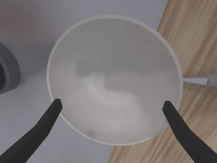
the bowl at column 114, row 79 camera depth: 16.0 centimeters
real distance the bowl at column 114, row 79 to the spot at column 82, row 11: 9.8 centimeters
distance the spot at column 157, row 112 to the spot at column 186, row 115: 5.4 centimeters
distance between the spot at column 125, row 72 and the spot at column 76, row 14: 10.0 centimeters
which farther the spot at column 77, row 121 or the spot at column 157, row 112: the spot at column 77, row 121
